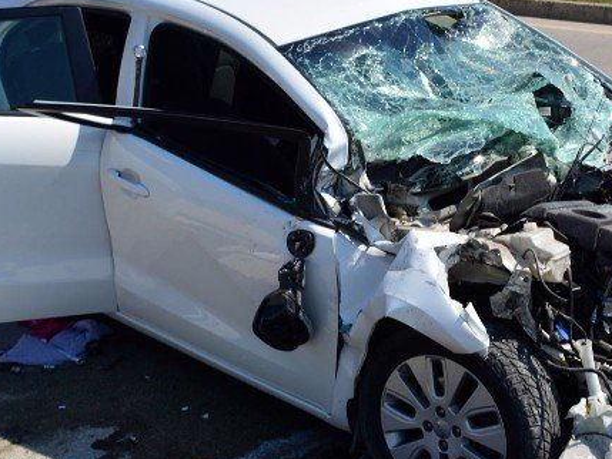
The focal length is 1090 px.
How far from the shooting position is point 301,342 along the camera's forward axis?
147 inches

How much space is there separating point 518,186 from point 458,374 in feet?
2.81

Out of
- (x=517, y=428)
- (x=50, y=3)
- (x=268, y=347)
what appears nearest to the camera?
(x=517, y=428)

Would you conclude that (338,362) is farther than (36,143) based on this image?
No

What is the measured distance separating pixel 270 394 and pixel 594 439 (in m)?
1.38

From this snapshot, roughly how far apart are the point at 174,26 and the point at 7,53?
0.88 m

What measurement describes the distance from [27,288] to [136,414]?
27.0 inches

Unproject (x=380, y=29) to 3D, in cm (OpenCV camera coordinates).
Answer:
(31, -83, 450)

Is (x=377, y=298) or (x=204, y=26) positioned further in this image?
(x=204, y=26)

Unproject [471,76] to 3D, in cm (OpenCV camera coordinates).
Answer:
(70, -65, 456)

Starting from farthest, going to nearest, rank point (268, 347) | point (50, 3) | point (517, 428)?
point (50, 3) > point (268, 347) > point (517, 428)

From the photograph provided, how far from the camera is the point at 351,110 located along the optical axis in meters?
4.01

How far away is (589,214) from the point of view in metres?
3.59

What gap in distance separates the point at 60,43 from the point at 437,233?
2.03 metres

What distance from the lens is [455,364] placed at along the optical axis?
3400mm

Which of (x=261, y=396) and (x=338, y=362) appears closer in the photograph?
(x=338, y=362)

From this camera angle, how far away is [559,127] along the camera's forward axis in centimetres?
451

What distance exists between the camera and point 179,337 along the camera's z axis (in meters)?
4.42

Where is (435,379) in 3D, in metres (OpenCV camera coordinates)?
(0.42, 0.48, 3.49)

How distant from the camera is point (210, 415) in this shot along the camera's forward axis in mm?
4395

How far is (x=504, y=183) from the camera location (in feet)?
12.9

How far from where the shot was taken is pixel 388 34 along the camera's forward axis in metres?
4.49

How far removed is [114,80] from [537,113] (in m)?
1.75
